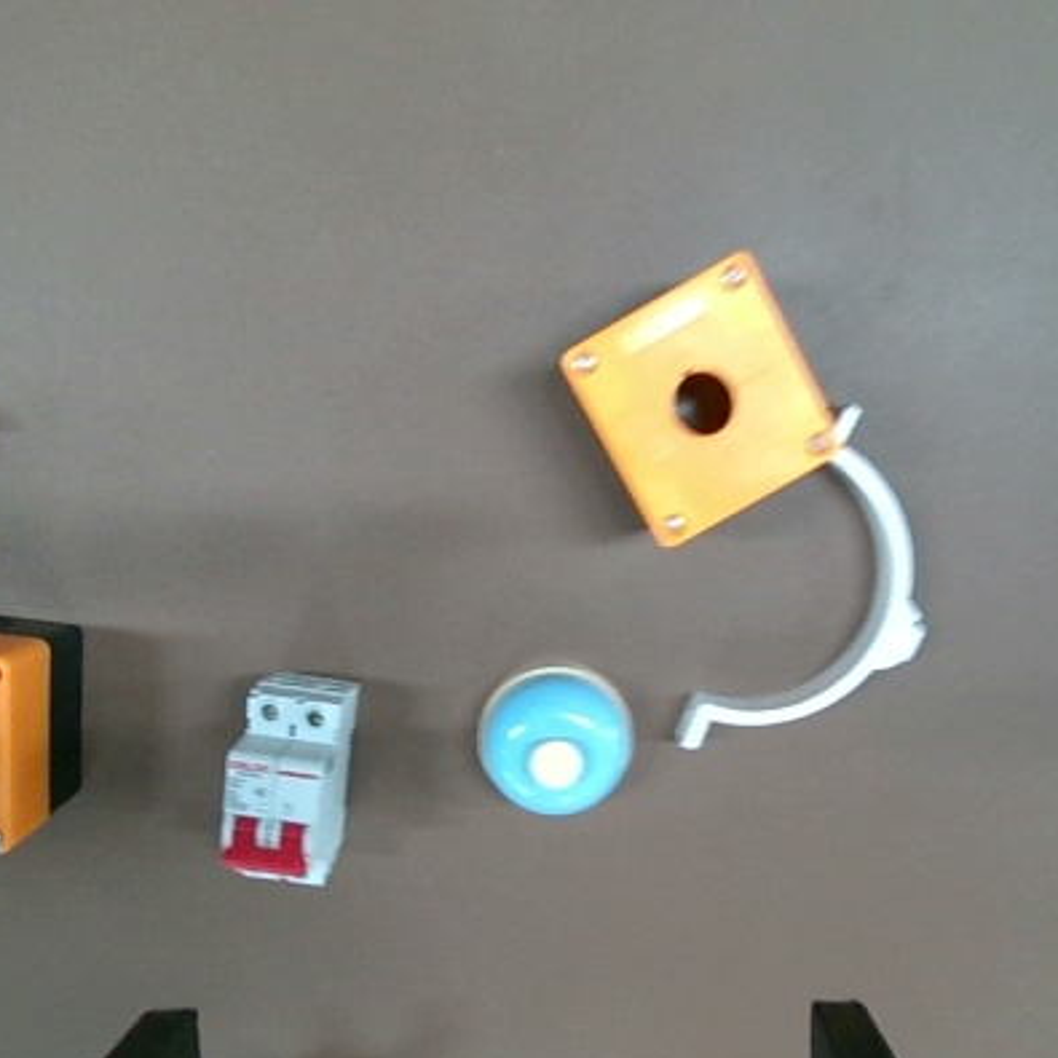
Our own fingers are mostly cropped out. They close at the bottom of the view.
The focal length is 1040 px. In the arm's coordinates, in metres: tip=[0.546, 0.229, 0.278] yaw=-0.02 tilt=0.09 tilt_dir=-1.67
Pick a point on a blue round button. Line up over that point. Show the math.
Blue round button: at (553, 729)
Spot straight below the gripper: (547, 649)
Error right in the image ≈ 0.002 m
Error up in the image ≈ -0.025 m
Image right, in the arm's axes = (cos(yaw), sin(yaw)) = (cos(-0.02), sin(-0.02)) = (1.000, -0.020)
Image up, in the arm's axes = (-sin(yaw), cos(yaw)) = (0.020, 1.000)
Move = error right × image right + error up × image up = 0.002 × (1.000, -0.020) + (-0.025) × (0.020, 1.000) = (0.002, -0.025) m
New position = tip + move = (0.546, 0.229) + (0.002, -0.025) = (0.548, 0.204) m
Length of the move = √(0.002² + (-0.025)²) = 0.025 m
Lined up to begin with (within 0.02 m)? 0.025 ≥ 0.02, so no
